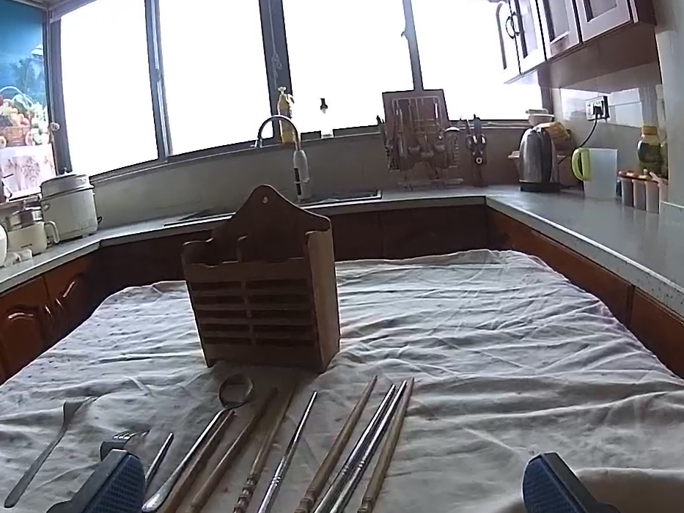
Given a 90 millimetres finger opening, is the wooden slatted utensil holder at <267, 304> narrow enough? no
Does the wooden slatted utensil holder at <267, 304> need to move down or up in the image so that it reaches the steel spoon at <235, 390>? down
